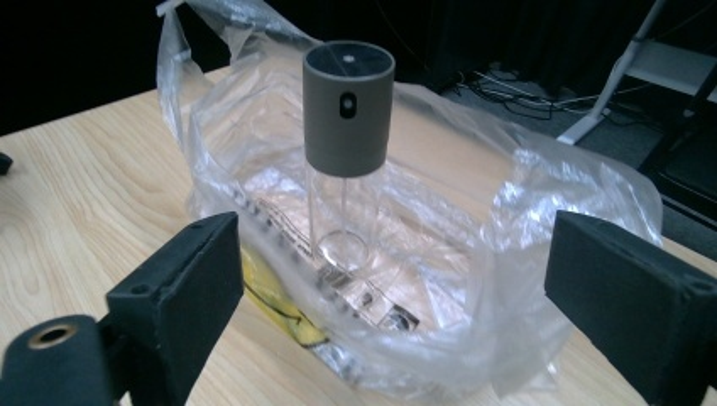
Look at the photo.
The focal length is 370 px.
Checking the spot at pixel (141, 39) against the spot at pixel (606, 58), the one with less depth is the spot at pixel (141, 39).
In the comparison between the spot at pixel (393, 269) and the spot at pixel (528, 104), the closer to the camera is the spot at pixel (393, 269).
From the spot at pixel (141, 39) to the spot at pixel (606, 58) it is 2.0 m.
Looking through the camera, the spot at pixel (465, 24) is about 1.6 m away.
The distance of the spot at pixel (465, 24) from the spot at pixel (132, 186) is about 1.6 m.
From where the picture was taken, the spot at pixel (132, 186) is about 0.4 m away.
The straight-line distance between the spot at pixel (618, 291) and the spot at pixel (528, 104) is 2.0 m.
